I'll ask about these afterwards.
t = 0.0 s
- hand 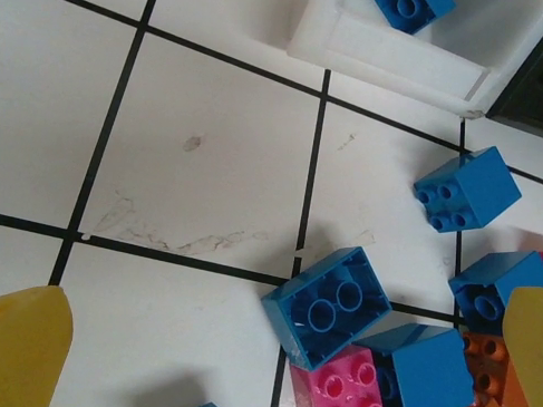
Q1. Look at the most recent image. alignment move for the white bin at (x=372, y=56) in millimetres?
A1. 42 mm right, then 17 mm up

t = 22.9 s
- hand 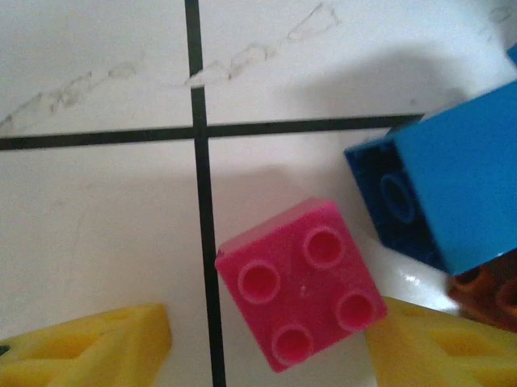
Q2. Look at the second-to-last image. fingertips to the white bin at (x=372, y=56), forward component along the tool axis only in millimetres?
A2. about 140 mm

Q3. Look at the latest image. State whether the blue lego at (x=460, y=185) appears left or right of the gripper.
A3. right

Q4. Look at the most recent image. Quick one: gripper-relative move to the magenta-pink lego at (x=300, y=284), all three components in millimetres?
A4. 9 mm right, then 22 mm up, then 13 mm back

